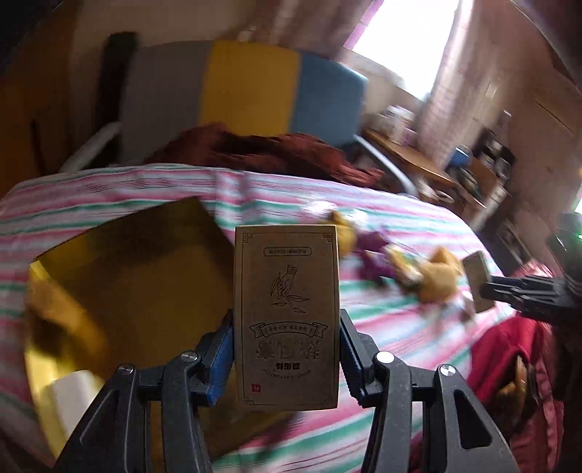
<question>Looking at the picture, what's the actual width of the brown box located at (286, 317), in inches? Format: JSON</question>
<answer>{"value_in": 2.0}</answer>
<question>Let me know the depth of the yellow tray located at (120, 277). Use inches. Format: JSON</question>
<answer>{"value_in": 9.0}</answer>
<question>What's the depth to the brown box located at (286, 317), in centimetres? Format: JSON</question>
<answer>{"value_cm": 10.5}</answer>
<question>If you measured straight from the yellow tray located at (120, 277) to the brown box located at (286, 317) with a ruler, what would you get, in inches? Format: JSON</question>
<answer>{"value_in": 9.7}</answer>
